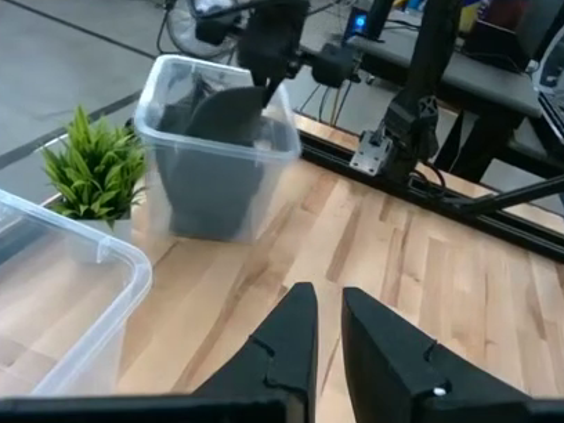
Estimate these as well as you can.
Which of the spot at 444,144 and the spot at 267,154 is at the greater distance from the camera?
the spot at 444,144
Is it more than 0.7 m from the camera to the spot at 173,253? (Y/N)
N
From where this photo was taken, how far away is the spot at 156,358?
0.432 m
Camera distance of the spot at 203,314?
0.489 m
